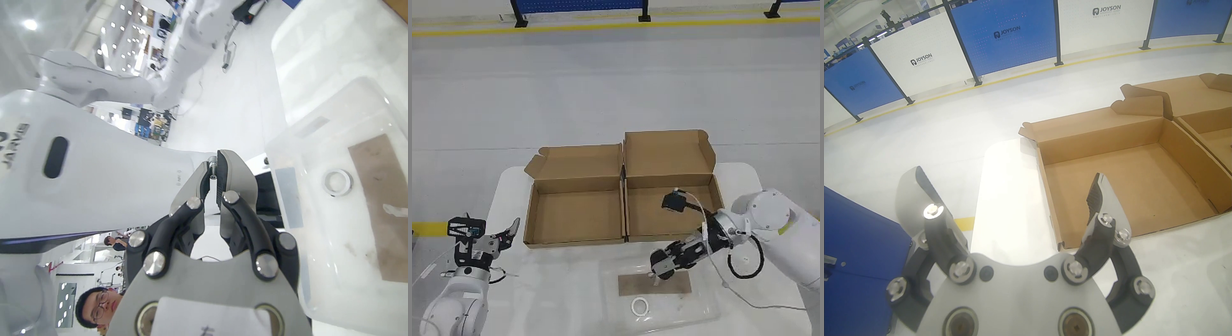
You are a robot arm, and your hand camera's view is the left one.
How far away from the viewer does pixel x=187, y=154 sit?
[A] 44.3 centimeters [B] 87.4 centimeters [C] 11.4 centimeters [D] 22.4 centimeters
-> A
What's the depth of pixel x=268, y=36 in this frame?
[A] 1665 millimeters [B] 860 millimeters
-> A
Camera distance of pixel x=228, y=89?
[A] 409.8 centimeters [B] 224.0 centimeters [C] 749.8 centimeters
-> B
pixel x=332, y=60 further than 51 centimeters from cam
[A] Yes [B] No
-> B
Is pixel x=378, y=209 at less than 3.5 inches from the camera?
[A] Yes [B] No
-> B
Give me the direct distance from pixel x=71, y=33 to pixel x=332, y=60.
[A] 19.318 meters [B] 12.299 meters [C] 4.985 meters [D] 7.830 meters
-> C
